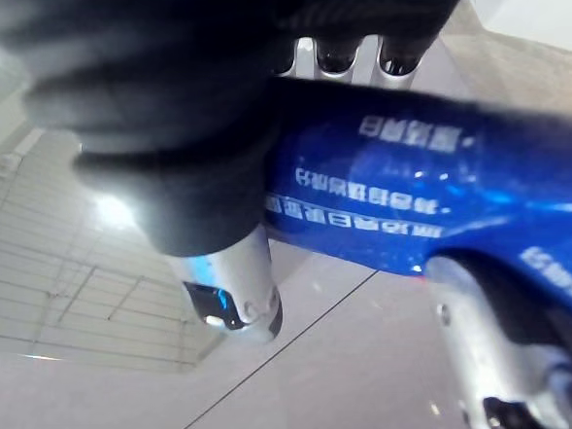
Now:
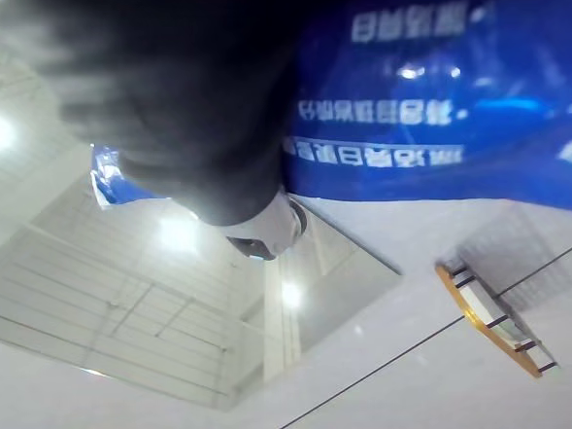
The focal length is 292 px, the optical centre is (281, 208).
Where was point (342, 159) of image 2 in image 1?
moved
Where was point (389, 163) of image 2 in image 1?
moved
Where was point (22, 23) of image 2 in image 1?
moved
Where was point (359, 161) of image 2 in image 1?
moved
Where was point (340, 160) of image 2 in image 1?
moved
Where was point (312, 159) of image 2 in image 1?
moved
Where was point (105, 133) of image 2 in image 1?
moved
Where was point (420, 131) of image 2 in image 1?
moved
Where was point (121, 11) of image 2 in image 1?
on the gripper
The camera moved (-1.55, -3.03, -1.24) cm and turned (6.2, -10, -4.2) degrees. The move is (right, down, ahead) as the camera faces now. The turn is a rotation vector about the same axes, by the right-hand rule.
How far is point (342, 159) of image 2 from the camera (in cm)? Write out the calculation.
Match in image 1: it moved, so can't triangulate
Estimated depth ≈ 12.2 cm
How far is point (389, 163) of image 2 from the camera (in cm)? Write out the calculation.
Match in image 1: it moved, so can't triangulate
Estimated depth ≈ 11.9 cm
